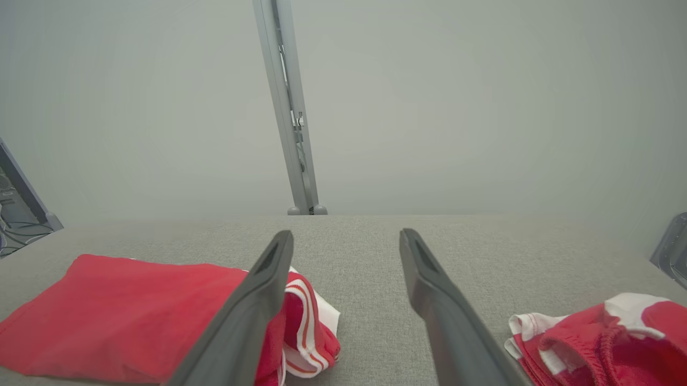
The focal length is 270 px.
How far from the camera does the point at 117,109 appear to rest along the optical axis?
2.295 feet

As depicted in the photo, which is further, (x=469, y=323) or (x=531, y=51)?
(x=531, y=51)

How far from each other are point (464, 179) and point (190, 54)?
72.6 cm

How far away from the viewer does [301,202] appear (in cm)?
78.2

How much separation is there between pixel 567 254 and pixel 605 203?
49.1cm

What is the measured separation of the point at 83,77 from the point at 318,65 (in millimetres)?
629

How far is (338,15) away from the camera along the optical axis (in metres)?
0.537

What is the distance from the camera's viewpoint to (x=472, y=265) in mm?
318

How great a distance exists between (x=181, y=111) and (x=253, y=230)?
1.538 ft

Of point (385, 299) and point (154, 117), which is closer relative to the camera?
point (385, 299)

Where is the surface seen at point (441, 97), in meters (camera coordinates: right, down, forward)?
(0.223, -0.261, 0.585)

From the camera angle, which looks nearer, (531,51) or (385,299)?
(385,299)

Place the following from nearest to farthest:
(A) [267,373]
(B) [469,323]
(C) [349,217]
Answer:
1. (B) [469,323]
2. (A) [267,373]
3. (C) [349,217]

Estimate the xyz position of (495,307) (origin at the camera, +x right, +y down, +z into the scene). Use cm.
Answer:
(15.3, 9.3, 25.9)

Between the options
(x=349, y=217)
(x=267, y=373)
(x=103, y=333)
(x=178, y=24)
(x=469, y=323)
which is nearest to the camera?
(x=469, y=323)

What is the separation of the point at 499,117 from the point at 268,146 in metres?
0.560

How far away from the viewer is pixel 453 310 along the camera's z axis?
0.230ft

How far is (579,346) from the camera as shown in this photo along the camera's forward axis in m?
0.175

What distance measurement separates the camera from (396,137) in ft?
2.117

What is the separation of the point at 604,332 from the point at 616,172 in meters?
0.649

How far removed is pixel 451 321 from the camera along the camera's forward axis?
6.7 centimetres

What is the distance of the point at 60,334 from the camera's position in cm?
23.8

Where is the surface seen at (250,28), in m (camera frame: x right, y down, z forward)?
(-0.198, -0.406, 0.568)
